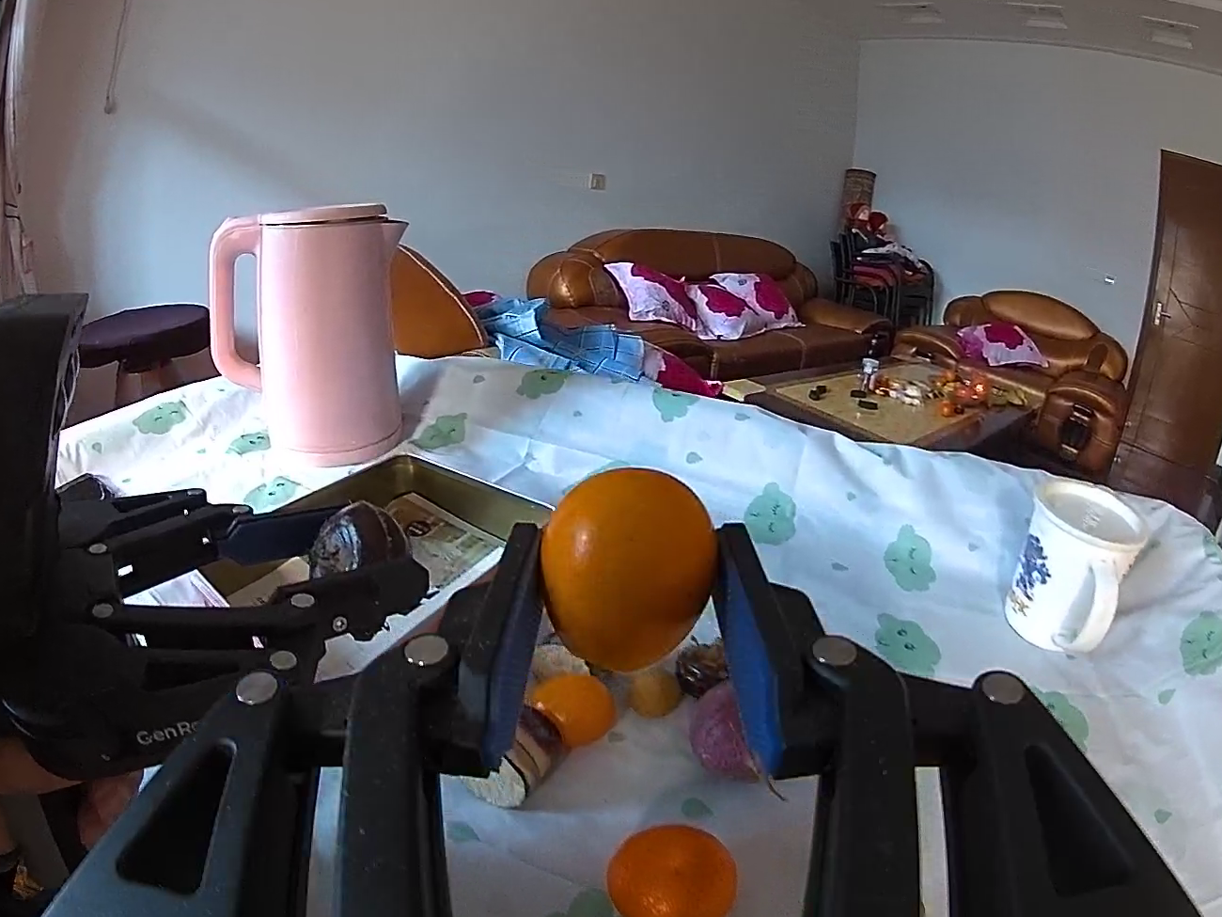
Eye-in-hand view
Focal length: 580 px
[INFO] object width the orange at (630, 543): 3.3 cm.
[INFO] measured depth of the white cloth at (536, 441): 53.5 cm.
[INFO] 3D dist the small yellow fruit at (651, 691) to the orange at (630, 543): 19.7 cm.
